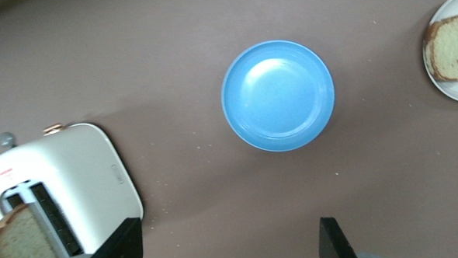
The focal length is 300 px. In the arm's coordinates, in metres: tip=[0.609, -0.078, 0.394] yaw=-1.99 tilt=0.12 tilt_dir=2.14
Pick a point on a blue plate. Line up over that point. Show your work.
Blue plate: at (278, 90)
Going straight down, the gripper lands at: (258, 104)
Error right in the picture ~ 0.036 m
Error up in the picture ~ 0.023 m
Picture right, in the arm's axes = (cos(yaw), sin(yaw)) = (cos(-1.99), sin(-1.99)) = (-0.407, -0.913)
Picture up, in the arm's axes = (-sin(yaw), cos(yaw)) = (0.913, -0.407)
Move = error right * picture right + error up * picture up = 0.036 * (-0.407, -0.913) + 0.023 * (0.913, -0.407) = (0.006, -0.042) m
Goal = tip + move = (0.609, -0.078) + (0.006, -0.042) = (0.615, -0.120) m
Distance to move = sqrt(0.006**2 + (-0.042)**2) = 0.042 m
Already lined up (within 0.02 m)? 0.042 >= 0.02, so no
